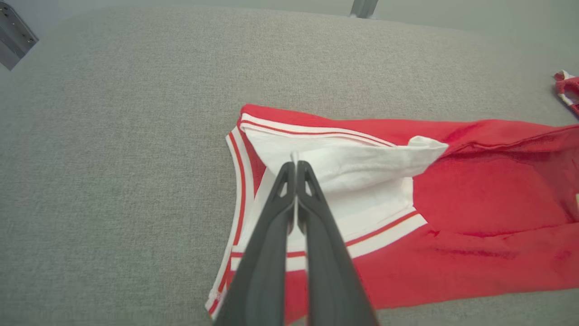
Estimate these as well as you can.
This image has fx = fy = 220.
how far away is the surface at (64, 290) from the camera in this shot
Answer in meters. The camera is 0.151m from the surface at (64, 290).
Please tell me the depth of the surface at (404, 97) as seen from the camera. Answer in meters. About 0.272m from the camera.
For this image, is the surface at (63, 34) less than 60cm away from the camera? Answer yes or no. yes
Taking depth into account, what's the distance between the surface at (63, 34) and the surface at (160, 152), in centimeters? It comes to 28.5cm.
